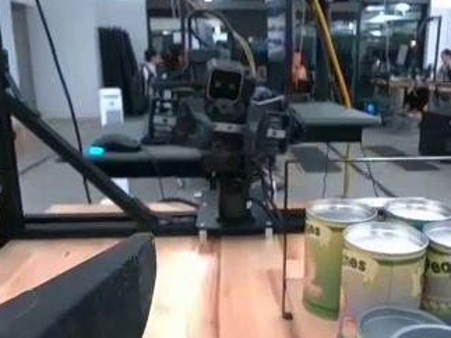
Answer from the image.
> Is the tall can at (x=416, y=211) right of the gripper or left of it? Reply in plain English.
To reach the tall can at (x=416, y=211), the hand has to go right.
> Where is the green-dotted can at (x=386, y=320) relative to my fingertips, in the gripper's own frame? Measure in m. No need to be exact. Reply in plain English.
The fingertips will meet the green-dotted can at (x=386, y=320) after a gripper-frame move of 0.07 metres to the right, 0.16 metres down and 0.17 metres forward.
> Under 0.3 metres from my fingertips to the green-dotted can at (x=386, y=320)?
yes
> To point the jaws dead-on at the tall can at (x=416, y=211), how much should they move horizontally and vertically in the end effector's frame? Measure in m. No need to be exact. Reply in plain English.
The sideways and vertical offset from the gripper's axis to the tall can at (x=416, y=211) is 0.13 metres to the right and 0.13 metres down.
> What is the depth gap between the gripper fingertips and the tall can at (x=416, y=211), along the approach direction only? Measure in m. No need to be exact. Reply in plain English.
Counting only the direction the gripper points, the tall can at (x=416, y=211) is ahead of the jaw tips by 0.29 metres.
